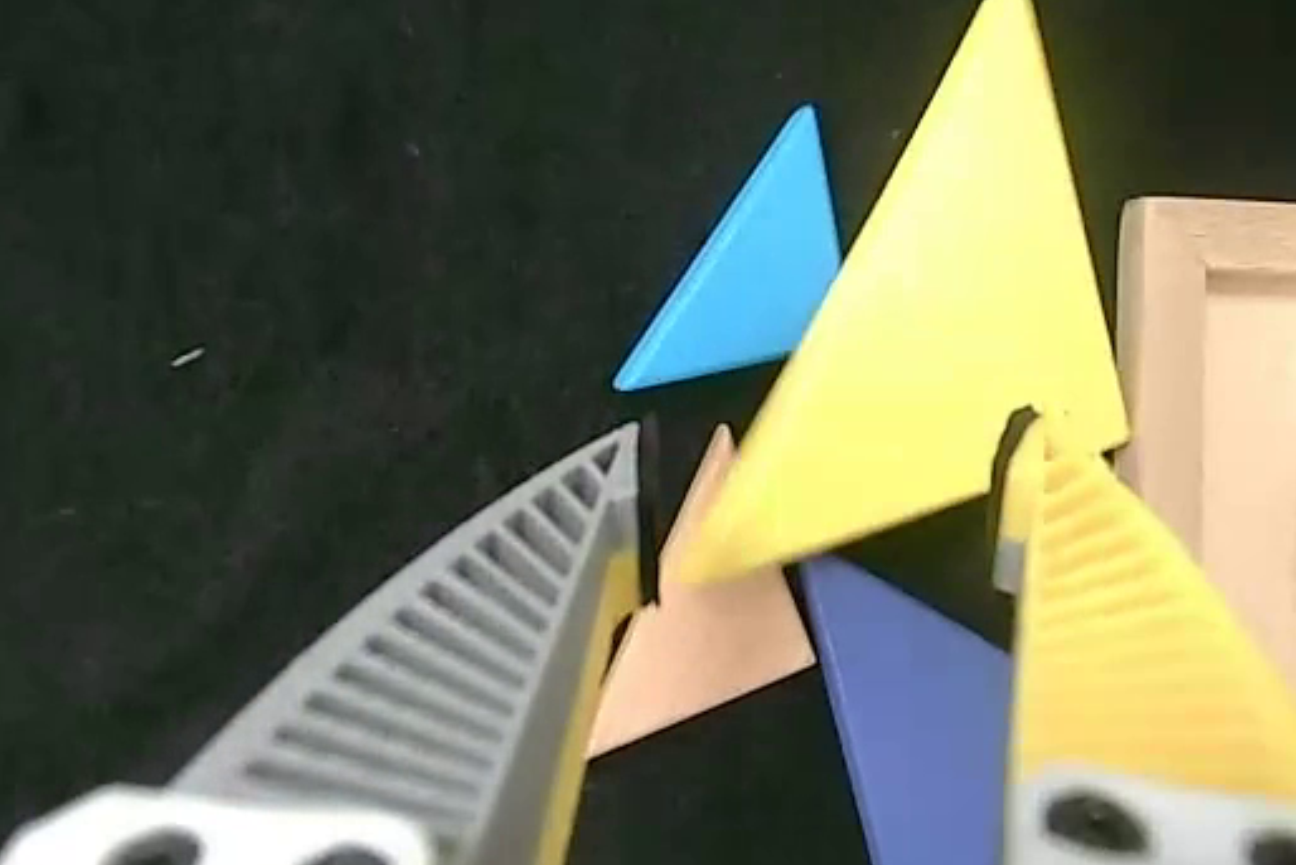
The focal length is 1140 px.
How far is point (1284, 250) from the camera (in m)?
0.172
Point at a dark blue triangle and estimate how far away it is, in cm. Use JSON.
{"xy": [921, 714], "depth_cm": 16.1}
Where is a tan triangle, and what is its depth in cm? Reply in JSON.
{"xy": [704, 634], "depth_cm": 15.8}
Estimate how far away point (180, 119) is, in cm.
15.6
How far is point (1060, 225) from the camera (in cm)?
16.0
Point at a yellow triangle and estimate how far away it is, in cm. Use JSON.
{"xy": [944, 349], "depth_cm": 15.7}
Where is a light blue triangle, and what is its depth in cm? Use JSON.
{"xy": [752, 263], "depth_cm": 15.9}
